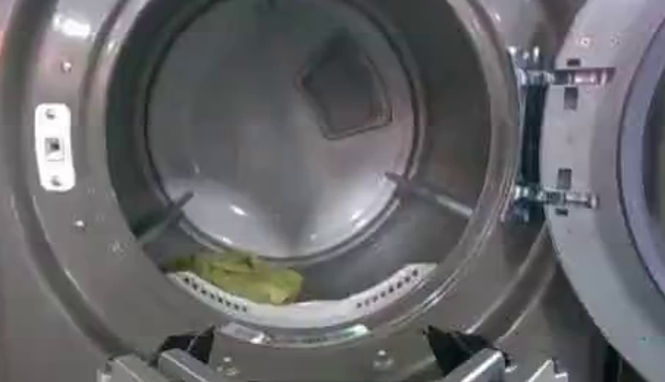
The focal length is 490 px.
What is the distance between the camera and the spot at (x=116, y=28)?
Approximately 19.1 cm
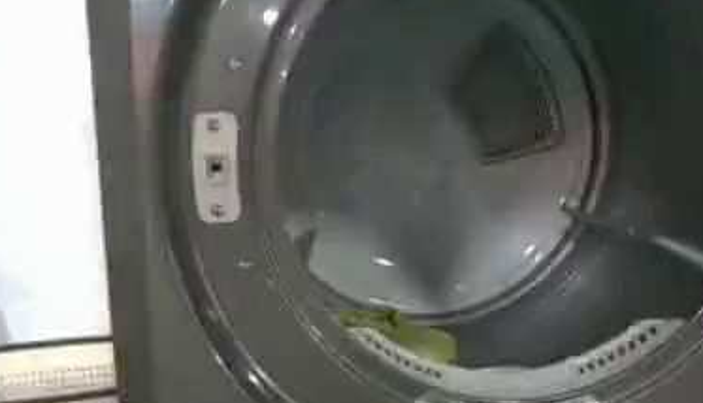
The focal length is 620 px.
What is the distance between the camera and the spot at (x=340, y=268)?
Approximately 29.2 cm
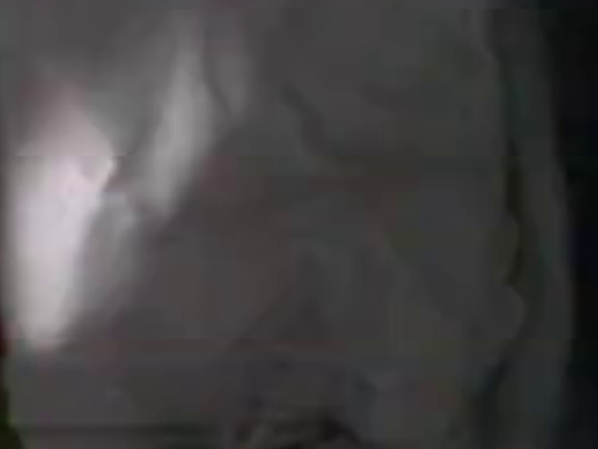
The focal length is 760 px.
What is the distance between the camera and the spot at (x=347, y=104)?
Approximately 15.5 cm
